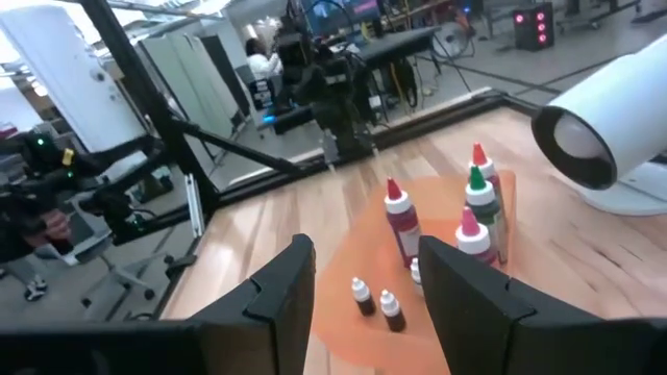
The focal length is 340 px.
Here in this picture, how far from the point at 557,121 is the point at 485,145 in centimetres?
26.3

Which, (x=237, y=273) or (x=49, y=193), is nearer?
(x=237, y=273)

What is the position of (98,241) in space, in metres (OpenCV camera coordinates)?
(-1.551, 0.323, 2.202)

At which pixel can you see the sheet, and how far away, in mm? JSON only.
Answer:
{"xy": [344, 302], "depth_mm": 392}

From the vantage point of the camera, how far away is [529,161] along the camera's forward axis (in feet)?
1.760

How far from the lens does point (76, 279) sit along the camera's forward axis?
2778mm

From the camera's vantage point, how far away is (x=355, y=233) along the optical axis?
424 millimetres

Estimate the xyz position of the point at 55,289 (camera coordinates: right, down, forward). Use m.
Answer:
(-2.307, 0.803, 2.770)

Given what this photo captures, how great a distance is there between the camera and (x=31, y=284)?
2.844 meters

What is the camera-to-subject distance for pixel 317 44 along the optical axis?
0.648 m

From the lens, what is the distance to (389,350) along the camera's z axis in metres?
0.288

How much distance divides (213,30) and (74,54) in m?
1.737

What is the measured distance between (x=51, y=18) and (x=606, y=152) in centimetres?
471.4

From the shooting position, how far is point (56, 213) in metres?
0.689

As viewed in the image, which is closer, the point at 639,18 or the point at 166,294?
the point at 166,294

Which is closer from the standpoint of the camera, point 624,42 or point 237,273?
point 237,273

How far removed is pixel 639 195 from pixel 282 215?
54.5 centimetres

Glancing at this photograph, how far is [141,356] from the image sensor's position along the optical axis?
0.119 feet
